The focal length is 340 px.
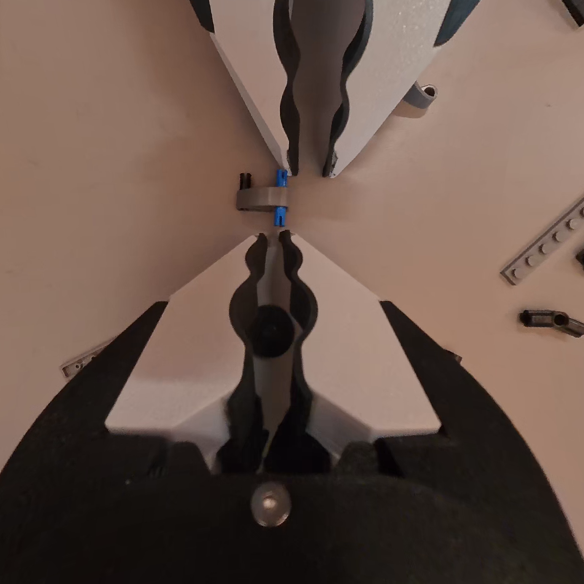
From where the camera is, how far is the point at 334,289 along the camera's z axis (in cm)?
10.0

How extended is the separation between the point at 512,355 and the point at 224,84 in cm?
18.1

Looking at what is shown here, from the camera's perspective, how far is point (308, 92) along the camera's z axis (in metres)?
0.152

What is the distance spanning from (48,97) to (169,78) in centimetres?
5.7

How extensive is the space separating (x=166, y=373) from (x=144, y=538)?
0.032 metres

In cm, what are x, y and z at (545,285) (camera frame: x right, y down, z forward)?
(11.4, -0.4, 16.1)

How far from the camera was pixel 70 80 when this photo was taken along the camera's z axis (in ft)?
0.482

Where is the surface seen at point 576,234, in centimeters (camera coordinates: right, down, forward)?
(12.8, -2.7, 15.9)

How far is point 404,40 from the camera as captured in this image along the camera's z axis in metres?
0.091

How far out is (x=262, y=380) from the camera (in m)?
0.158

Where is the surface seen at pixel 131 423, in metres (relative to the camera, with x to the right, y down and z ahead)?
(-0.030, 0.024, 0.064)

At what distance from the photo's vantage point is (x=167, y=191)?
152mm

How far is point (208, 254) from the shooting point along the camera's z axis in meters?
0.154

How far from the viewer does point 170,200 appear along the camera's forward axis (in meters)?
0.152

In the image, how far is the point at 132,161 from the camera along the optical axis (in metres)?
0.150

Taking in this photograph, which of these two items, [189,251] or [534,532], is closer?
[534,532]

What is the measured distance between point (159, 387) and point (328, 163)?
10.9 centimetres

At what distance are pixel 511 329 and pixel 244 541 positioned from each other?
15.6 centimetres

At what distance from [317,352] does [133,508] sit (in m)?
0.046
